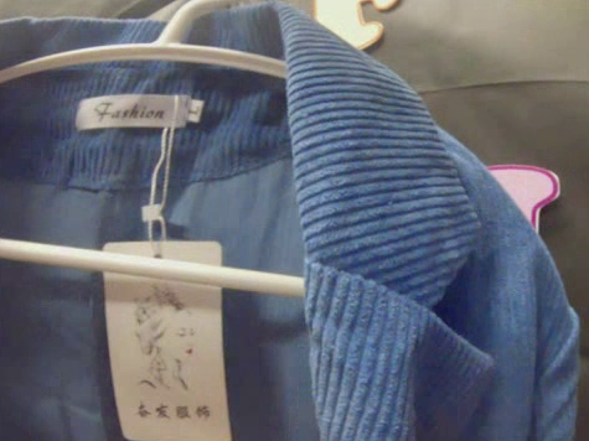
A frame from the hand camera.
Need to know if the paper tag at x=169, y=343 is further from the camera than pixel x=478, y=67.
No.
